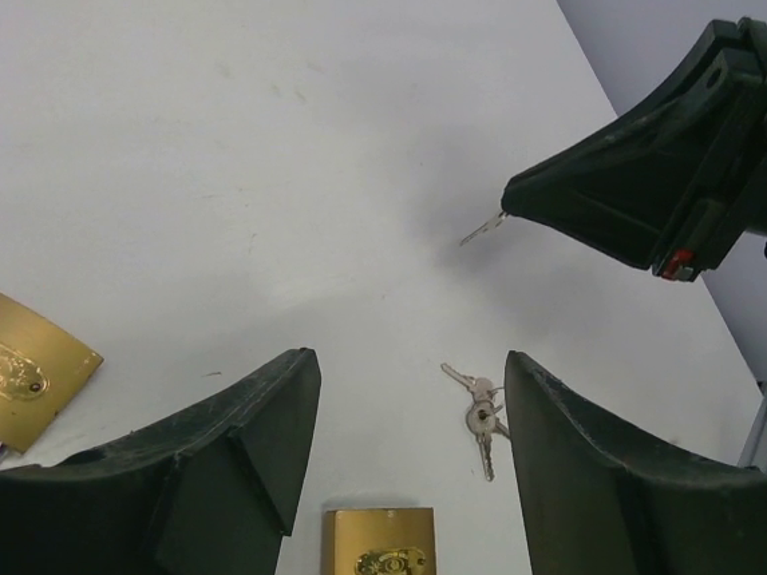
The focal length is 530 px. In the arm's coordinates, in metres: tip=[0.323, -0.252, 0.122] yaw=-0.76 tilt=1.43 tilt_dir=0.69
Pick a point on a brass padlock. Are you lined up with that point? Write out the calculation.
Brass padlock: at (380, 572)
Where the gripper would land if it went straight down: (251, 432)
Gap right in the image: about 0.062 m
Gap up in the image: about -0.054 m
Image right, in the arm's axes = (cos(yaw), sin(yaw)) = (cos(-0.76), sin(-0.76)) = (0.725, -0.689)
Image up, in the arm's axes = (-sin(yaw), cos(yaw)) = (0.689, 0.725)
Move = gap right * image right + gap up * image up = 0.062 * (0.725, -0.689) + (-0.054) * (0.689, 0.725) = (0.008, -0.082) m
New position = tip + move = (0.323, -0.252) + (0.008, -0.082) = (0.331, -0.334) m
Length of the move = sqrt(0.008^2 + (-0.082)^2) = 0.082 m
Lined up (within 0.02 m)? 0.082 >= 0.02, so no
